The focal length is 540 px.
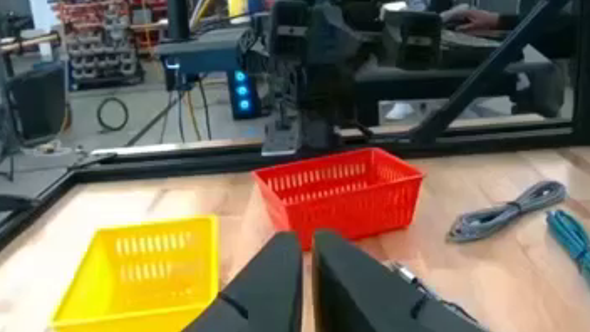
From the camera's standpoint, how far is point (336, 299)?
0.277 ft

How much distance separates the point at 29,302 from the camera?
493 mm

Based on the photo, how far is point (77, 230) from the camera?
0.649 metres

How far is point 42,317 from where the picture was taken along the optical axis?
1.542 ft

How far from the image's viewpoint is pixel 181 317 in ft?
1.144

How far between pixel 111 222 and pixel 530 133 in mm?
606

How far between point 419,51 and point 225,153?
406 millimetres

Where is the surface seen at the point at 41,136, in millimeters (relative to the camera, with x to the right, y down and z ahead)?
(-1999, -230, 4116)

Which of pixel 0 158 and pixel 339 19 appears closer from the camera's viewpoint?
pixel 339 19

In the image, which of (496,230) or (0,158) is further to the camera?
(0,158)

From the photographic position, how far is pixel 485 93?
857 millimetres

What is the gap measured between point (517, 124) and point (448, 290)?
0.491 m

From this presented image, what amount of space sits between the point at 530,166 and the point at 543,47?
0.247 metres

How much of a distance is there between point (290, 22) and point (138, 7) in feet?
15.641

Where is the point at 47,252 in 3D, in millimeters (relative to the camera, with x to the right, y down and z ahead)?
(-279, 98, 593)

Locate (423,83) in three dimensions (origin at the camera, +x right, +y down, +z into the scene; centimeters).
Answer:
(29.8, -19.5, 129.5)

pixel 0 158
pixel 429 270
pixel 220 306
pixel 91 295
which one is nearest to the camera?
pixel 220 306

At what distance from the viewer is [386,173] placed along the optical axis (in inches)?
25.21

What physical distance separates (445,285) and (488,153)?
0.370 meters

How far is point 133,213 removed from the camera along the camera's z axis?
68.2cm

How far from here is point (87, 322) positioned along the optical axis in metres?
0.337

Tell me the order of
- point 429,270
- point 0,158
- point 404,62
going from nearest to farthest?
point 429,270 < point 404,62 < point 0,158

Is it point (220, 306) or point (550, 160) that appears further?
point (550, 160)
